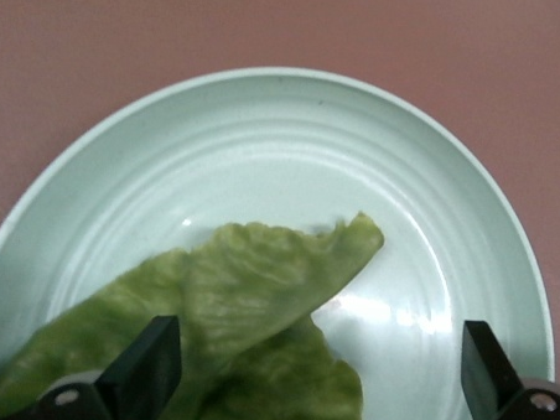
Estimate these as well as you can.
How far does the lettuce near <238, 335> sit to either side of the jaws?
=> left: 0.026 metres
